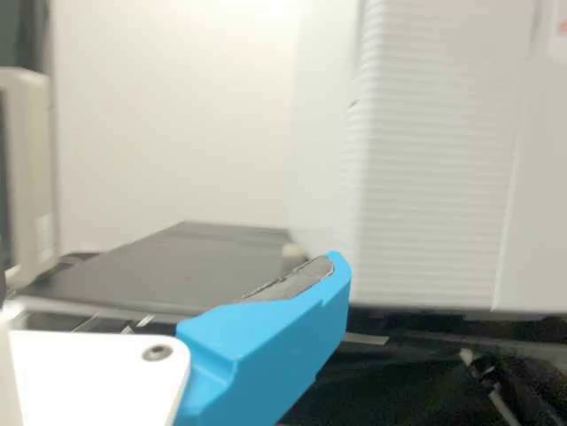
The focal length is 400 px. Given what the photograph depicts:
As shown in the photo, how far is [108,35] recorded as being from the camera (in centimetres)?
120.7

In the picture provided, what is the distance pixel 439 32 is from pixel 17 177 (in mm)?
456

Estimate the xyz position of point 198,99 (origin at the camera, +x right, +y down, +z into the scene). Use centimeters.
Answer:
(-25.3, -33.7, 120.3)

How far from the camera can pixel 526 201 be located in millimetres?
308

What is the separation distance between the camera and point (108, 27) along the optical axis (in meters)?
1.204

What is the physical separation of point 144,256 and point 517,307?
505 millimetres

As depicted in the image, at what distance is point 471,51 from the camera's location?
0.289 m

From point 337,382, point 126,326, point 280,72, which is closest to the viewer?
point 126,326

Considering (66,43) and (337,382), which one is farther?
(66,43)

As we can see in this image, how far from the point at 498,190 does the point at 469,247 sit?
4.8cm

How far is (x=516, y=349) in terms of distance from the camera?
14.19 inches

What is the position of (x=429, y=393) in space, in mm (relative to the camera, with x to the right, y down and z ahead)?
(206, 256, 567)

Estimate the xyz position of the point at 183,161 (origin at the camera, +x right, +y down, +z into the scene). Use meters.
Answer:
(-0.306, -0.157, 1.231)

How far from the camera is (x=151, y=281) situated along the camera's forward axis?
49.6 cm

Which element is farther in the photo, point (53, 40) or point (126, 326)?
point (53, 40)

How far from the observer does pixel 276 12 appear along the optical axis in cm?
115.7

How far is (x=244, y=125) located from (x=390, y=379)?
832mm

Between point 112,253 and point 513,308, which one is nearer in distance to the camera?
point 513,308

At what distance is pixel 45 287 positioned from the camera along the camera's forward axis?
46.6 cm

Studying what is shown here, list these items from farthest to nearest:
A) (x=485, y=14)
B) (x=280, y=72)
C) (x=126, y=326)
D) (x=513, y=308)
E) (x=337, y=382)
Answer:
(x=280, y=72) → (x=337, y=382) → (x=126, y=326) → (x=513, y=308) → (x=485, y=14)

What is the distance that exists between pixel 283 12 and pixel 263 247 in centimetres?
76.9

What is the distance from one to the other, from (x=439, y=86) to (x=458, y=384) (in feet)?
1.577

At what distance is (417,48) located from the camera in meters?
0.289
